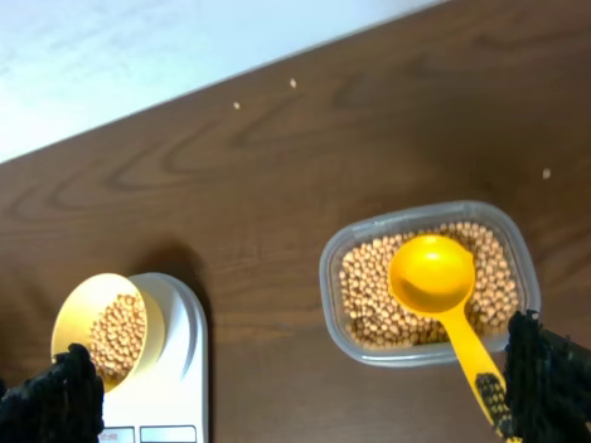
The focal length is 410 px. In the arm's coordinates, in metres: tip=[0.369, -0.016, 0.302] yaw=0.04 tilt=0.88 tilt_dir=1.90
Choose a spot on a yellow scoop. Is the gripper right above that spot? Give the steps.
Yellow scoop: at (432, 271)
Spot straight below the gripper: (404, 393)
Gap right in the image ≈ 0.038 m
Gap up in the image ≈ 0.091 m
Image right, in the arm's axes = (cos(yaw), sin(yaw)) = (cos(0.04), sin(0.04)) = (0.999, 0.040)
Image up, in the arm's axes = (-sin(yaw), cos(yaw)) = (-0.040, 0.999)
Move = gap right × image right + gap up × image up = 0.038 × (0.999, 0.040) + 0.091 × (-0.040, 0.999) = (0.034, 0.092) m
Target = tip + move = (0.369, -0.016) + (0.034, 0.092) = (0.403, 0.076) m
Length of the move = √(0.034² + 0.092²) = 0.098 m
Lined up (within 0.02 m)? 0.098 ≥ 0.02, so no
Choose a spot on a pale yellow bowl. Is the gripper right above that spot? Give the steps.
Pale yellow bowl: at (96, 293)
Spot straight below the gripper: (404, 393)
Gap right in the image ≈ -0.299 m
Gap up in the image ≈ 0.096 m
Image right, in the arm's axes = (cos(yaw), sin(yaw)) = (cos(0.04), sin(0.04)) = (0.999, 0.040)
Image up, in the arm's axes = (-sin(yaw), cos(yaw)) = (-0.040, 0.999)
Move = gap right × image right + gap up × image up = -0.299 × (0.999, 0.040) + 0.096 × (-0.040, 0.999) = (-0.303, 0.084) m
Target = tip + move = (0.369, -0.016) + (-0.303, 0.084) = (0.066, 0.068) m
Length of the move = √((-0.303)² + 0.084²) = 0.314 m
Lined up (within 0.02 m)? 0.314 ≥ 0.02, so no
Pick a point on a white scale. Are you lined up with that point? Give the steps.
White scale: at (155, 408)
Spot straight below the gripper: (404, 393)
Gap right in the image ≈ -0.247 m
Gap up in the image ≈ -0.015 m
Image right, in the arm's axes = (cos(yaw), sin(yaw)) = (cos(0.04), sin(0.04)) = (0.999, 0.040)
Image up, in the arm's axes = (-sin(yaw), cos(yaw)) = (-0.040, 0.999)
Move = gap right × image right + gap up × image up = -0.247 × (0.999, 0.040) + (-0.015) × (-0.040, 0.999) = (-0.246, -0.025) m
Target = tip + move = (0.369, -0.016) + (-0.246, -0.025) = (0.123, -0.041) m
Length of the move = √((-0.246)² + (-0.025)²) = 0.247 m
Lined up (within 0.02 m)? 0.247 ≥ 0.02, so no
